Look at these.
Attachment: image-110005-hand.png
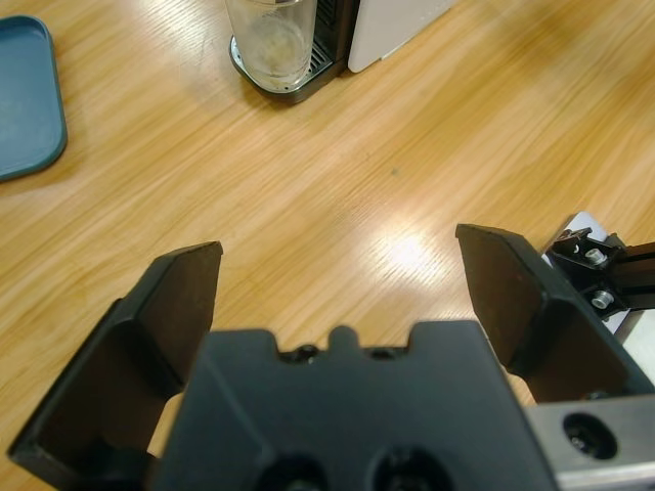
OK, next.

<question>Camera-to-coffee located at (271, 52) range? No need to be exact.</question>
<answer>246 mm</answer>
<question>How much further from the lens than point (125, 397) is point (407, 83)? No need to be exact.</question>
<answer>259 mm</answer>
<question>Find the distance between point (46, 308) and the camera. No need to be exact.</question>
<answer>251 mm</answer>
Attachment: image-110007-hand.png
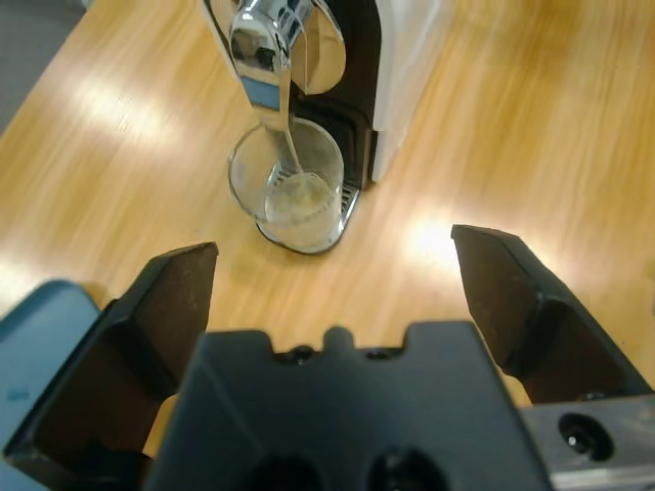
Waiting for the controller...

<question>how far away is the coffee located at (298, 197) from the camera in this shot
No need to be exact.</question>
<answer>201 mm</answer>
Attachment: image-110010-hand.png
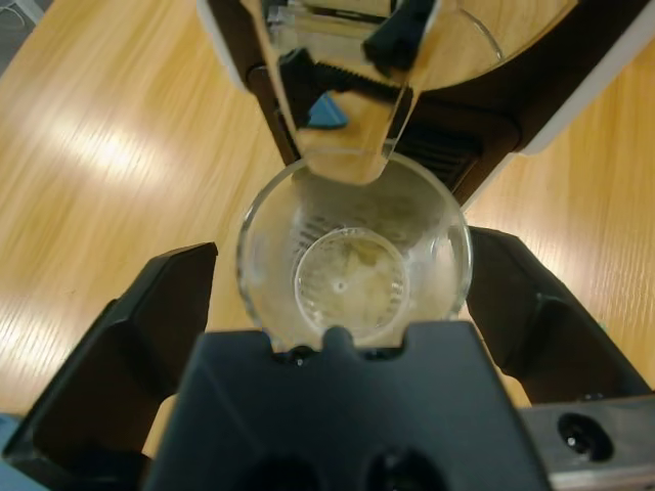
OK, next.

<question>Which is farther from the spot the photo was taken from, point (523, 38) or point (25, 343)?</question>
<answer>point (25, 343)</answer>
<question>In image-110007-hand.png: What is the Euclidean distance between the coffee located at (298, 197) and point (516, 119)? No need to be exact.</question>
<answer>255 mm</answer>
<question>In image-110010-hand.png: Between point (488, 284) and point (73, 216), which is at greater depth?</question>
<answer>point (73, 216)</answer>
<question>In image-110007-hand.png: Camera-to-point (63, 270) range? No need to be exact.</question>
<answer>299 mm</answer>
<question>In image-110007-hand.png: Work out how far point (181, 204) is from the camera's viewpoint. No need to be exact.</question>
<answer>306 mm</answer>
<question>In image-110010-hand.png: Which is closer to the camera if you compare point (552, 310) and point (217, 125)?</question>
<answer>point (552, 310)</answer>
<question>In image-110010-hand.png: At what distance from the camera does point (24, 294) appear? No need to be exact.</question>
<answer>213 mm</answer>
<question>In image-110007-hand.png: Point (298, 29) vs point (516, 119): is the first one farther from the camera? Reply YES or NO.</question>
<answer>NO</answer>
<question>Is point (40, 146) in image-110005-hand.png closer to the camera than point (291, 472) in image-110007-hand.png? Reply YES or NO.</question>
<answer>NO</answer>
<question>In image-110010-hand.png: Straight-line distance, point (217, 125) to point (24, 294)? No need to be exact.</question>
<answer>187 mm</answer>
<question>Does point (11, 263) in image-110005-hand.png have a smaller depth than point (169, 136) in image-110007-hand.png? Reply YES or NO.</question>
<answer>YES</answer>
